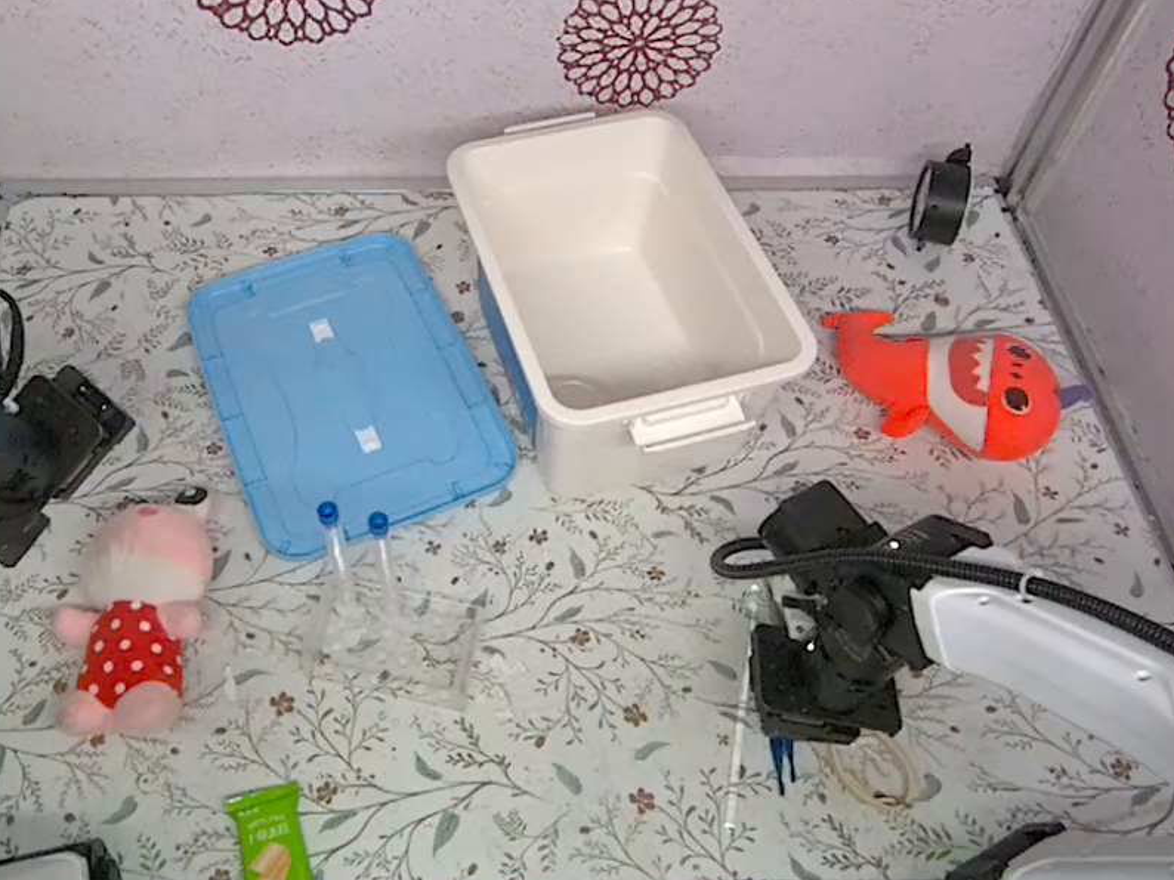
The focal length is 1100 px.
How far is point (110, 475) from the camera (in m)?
1.01
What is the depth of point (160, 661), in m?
0.84
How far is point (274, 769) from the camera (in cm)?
84.1
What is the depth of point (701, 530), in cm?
96.9
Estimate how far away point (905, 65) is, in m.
1.18
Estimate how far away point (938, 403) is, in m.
0.99
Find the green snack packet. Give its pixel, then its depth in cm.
(278, 871), 78.6 cm
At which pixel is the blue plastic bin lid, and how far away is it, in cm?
(343, 398), 103.5 cm
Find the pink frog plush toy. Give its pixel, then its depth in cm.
(138, 617), 85.7 cm
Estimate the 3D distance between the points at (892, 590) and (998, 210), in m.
0.75
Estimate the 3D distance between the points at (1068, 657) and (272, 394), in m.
0.71
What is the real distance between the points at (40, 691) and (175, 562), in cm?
15.4
